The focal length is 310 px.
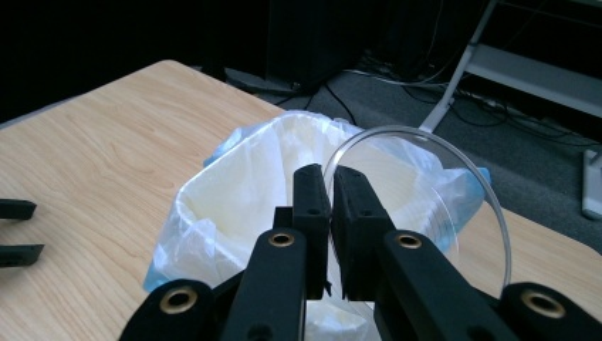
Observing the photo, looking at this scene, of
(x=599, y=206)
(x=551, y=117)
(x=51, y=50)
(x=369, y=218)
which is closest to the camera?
(x=369, y=218)

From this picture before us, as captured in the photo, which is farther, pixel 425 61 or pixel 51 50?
pixel 425 61

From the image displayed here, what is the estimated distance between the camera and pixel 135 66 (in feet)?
3.574

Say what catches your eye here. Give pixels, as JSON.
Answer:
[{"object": "clear disc", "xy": [426, 206]}]

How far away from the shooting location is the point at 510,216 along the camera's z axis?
0.413 metres

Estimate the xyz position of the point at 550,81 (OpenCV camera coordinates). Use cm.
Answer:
(118.8, -42.1, 145.6)

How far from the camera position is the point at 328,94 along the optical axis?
1.774m

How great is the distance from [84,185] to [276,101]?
1278 millimetres

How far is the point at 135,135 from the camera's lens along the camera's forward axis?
1.580 ft

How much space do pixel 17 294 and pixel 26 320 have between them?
3.3 centimetres

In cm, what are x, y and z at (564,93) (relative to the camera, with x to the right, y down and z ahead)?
(119.9, -35.1, 139.2)

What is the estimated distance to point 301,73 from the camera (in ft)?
5.091

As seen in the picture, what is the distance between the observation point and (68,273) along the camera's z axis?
32.2 centimetres

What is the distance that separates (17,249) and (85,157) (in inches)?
6.73

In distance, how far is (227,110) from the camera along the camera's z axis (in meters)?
0.543

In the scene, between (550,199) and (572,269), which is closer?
(572,269)

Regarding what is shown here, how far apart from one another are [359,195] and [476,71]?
1.763m

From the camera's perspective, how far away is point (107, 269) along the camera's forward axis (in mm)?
328
